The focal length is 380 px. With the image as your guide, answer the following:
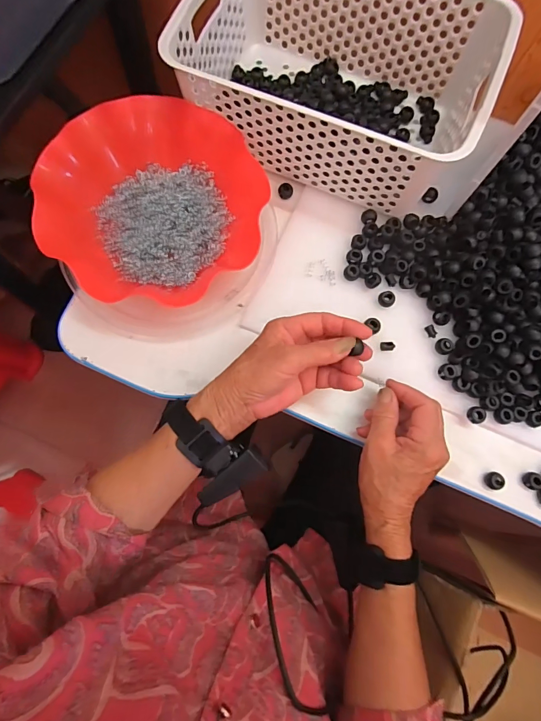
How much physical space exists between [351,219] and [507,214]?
16.0cm

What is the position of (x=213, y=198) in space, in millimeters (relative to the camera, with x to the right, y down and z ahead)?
(-65, -181, 431)

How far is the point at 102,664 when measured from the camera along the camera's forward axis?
22.3 cm

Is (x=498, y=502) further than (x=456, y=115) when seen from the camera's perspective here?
No

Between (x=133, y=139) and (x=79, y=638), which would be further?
(x=133, y=139)

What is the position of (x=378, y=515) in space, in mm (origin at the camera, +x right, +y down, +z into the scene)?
(96, 140, 345)

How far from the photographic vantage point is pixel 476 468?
407mm

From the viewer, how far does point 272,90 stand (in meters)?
0.481

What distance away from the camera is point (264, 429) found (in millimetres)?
1021

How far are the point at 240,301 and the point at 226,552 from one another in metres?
0.288

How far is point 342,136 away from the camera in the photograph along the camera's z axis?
1.208ft

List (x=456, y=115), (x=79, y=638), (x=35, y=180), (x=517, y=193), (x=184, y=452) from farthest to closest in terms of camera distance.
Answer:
1. (x=456, y=115)
2. (x=517, y=193)
3. (x=35, y=180)
4. (x=184, y=452)
5. (x=79, y=638)

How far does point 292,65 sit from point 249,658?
0.654m

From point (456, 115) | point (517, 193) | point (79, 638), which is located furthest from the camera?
point (456, 115)

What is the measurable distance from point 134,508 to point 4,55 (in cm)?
42.4

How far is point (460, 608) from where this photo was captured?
1.375 feet

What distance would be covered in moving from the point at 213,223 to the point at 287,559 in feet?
1.280

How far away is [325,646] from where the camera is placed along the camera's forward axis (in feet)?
1.285

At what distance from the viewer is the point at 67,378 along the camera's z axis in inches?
45.59

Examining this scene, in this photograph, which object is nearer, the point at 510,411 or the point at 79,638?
the point at 79,638

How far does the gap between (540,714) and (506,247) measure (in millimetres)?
633

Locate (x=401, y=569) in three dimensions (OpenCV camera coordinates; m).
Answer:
(0.114, 0.183, 0.336)

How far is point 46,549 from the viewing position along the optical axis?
0.949 feet
